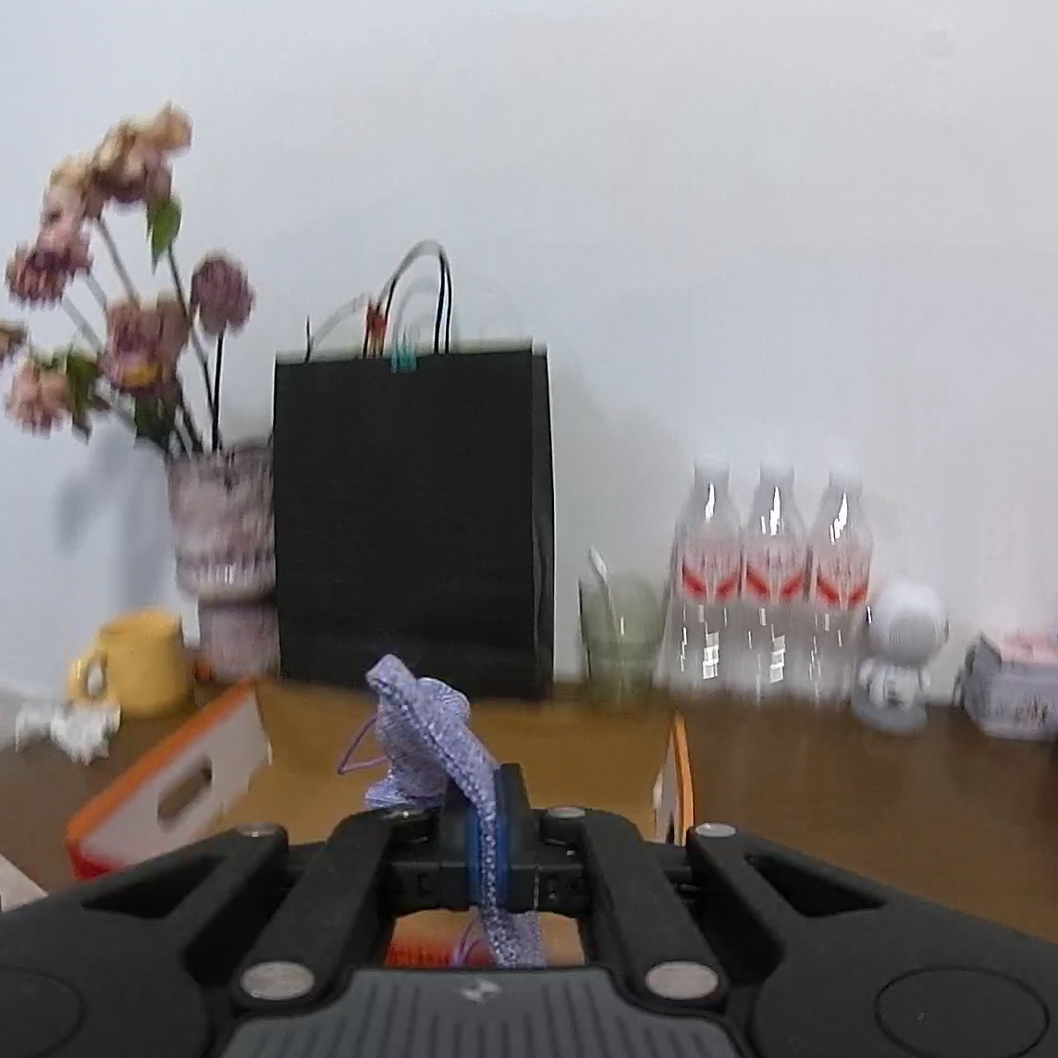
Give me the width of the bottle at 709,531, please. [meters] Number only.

0.063

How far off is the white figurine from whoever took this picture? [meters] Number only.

0.532

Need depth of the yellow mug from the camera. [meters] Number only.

0.610

